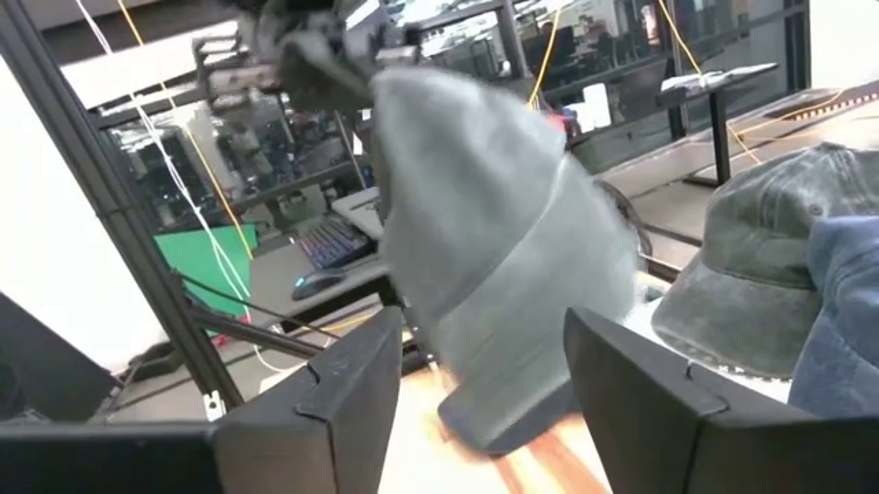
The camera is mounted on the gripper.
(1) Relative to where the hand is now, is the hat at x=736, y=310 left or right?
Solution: Right.
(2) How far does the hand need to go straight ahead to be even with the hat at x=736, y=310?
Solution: Around 8.4 inches.
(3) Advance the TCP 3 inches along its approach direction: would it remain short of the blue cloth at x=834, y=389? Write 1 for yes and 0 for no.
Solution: 1
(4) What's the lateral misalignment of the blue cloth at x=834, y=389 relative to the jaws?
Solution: Right: 9.1 inches.
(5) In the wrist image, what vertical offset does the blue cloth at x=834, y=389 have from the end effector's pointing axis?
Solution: Down: 4.9 inches.
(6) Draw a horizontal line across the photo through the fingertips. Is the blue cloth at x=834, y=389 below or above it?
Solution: Below.
